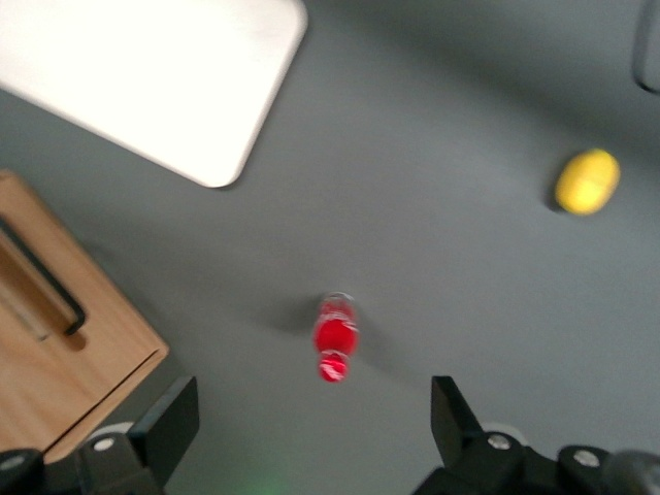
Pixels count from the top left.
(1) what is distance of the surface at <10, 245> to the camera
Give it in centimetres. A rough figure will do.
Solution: 47 centimetres.
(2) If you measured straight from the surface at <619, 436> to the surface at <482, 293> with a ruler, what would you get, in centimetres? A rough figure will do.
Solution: 34 centimetres.
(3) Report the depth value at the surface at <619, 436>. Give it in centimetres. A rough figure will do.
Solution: 63 centimetres.
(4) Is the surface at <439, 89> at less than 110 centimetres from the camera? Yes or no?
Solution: Yes.
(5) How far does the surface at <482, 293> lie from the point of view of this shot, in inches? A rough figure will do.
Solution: 23 inches.
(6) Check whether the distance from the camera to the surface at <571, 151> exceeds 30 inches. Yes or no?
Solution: No.
